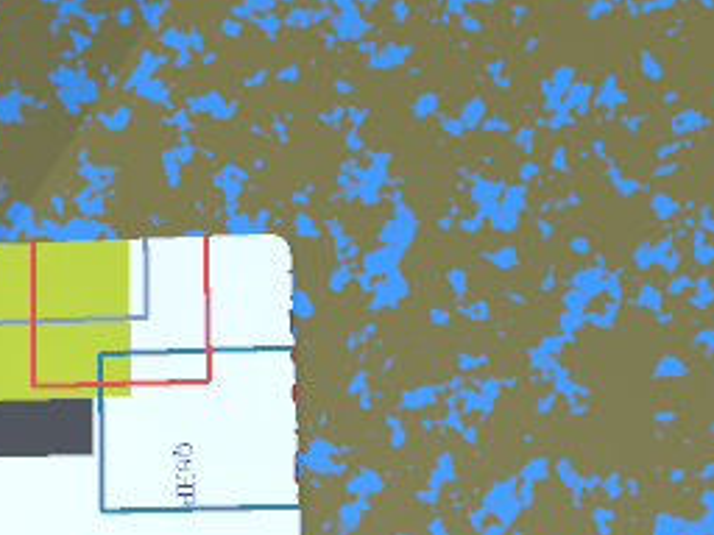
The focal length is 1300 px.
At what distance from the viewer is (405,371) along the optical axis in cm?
19.3

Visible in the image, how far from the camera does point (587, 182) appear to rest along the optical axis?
20.2 centimetres

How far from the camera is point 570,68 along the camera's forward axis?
0.21 metres

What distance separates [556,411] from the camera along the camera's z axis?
0.19 meters

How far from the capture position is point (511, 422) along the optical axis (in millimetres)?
192

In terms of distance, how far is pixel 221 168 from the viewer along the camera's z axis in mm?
199
